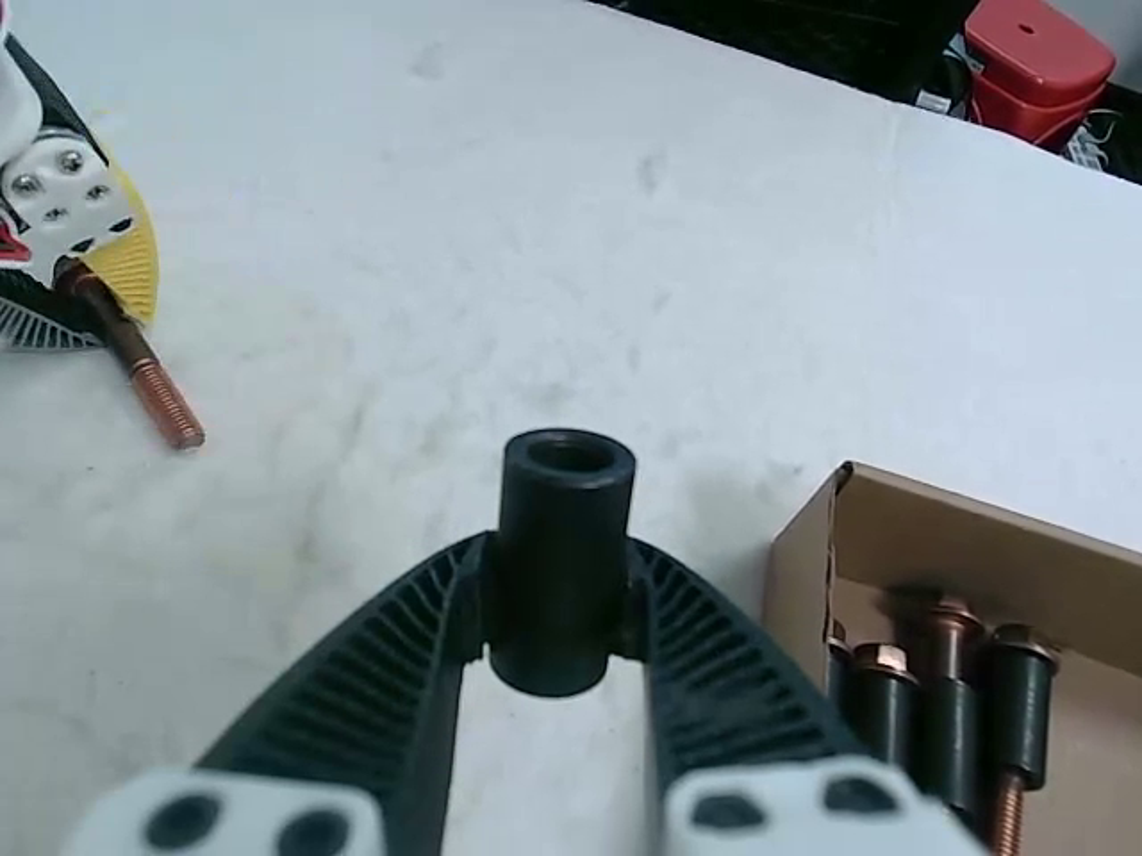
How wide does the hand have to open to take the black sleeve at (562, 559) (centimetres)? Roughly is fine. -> 2 centimetres
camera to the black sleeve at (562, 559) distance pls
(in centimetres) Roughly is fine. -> 12 centimetres
